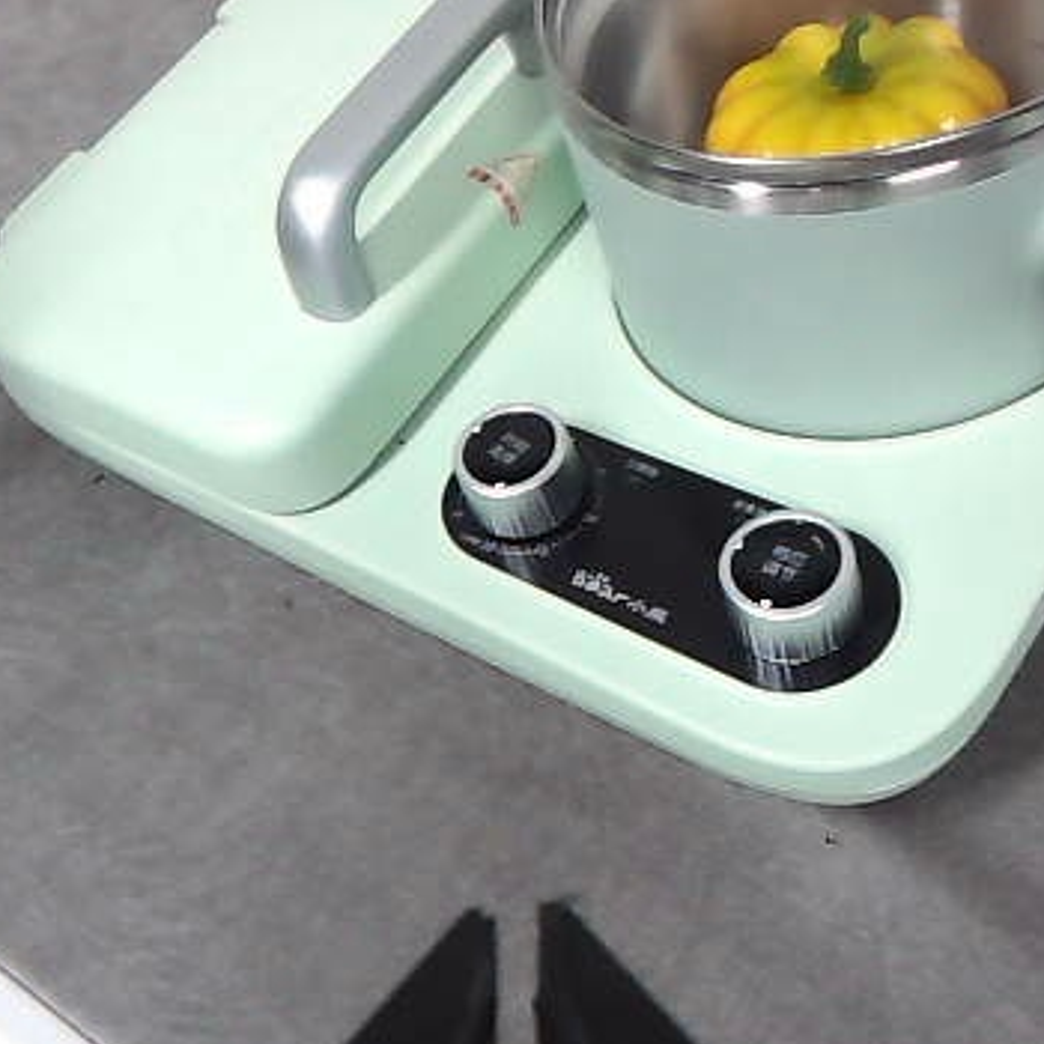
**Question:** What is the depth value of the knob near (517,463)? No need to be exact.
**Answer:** 36 cm.

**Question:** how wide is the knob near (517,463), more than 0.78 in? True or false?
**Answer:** True.

